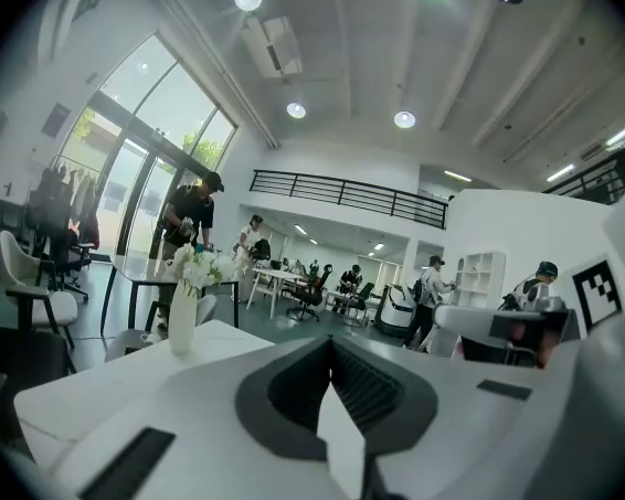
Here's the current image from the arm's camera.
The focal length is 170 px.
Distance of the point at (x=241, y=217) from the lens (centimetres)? 551.0 centimetres
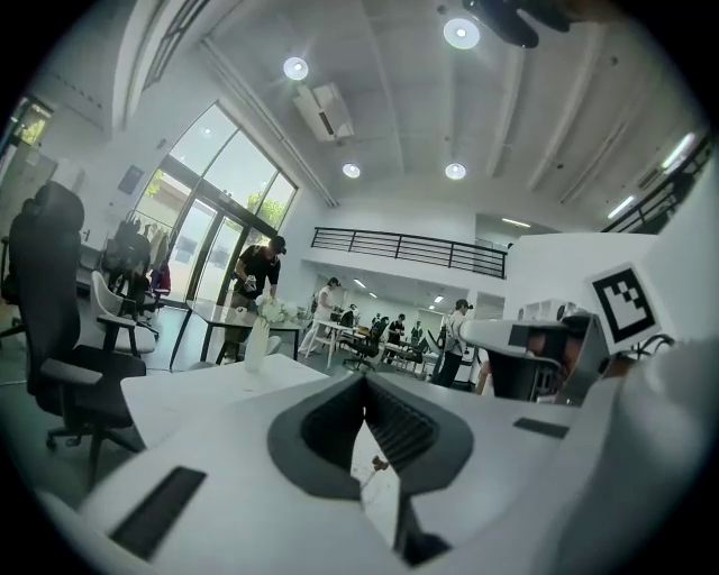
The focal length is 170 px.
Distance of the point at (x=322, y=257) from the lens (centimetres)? 557.3 centimetres
